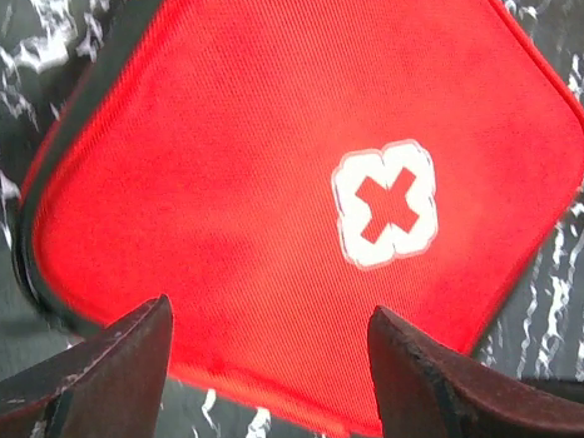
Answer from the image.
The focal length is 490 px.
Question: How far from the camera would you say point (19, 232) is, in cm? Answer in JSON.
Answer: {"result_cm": 17.5}

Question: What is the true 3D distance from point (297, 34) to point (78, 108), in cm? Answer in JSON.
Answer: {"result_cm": 8.9}

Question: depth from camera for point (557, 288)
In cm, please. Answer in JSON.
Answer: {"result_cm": 48.3}

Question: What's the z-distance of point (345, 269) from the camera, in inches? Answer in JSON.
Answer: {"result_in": 9.1}

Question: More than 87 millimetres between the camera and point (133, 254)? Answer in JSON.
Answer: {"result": true}

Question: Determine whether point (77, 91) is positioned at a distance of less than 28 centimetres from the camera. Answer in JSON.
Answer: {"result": true}

